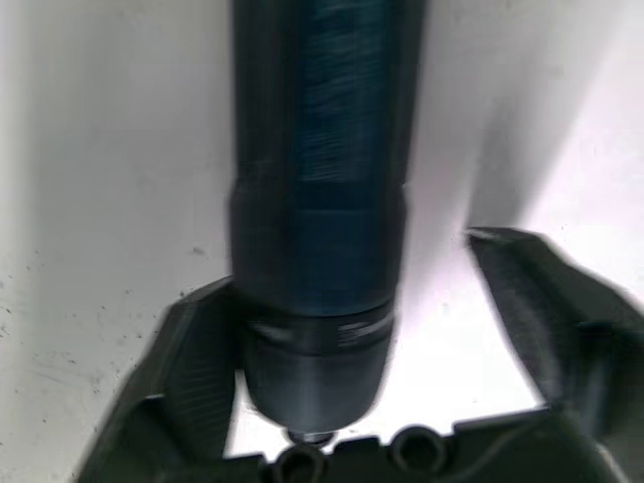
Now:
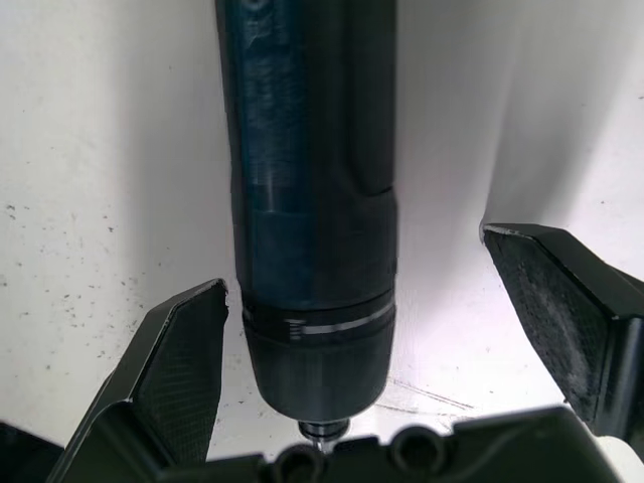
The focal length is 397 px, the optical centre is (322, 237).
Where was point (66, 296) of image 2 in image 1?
out of view
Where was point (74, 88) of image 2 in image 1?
out of view
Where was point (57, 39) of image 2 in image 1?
out of view
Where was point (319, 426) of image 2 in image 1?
on the gripper
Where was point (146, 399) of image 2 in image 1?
on the gripper
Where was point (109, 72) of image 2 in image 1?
out of view
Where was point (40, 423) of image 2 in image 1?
out of view
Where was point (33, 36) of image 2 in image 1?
out of view
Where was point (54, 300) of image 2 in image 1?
out of view
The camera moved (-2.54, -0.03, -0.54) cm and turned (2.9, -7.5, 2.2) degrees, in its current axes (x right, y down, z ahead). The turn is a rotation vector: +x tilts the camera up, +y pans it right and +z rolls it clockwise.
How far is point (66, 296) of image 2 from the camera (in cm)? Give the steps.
Match in image 1: out of view, so can't triangulate
Estimated depth ≈ 13.9 cm
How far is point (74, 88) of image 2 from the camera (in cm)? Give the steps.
Match in image 1: out of view, so can't triangulate
Estimated depth ≈ 11.1 cm
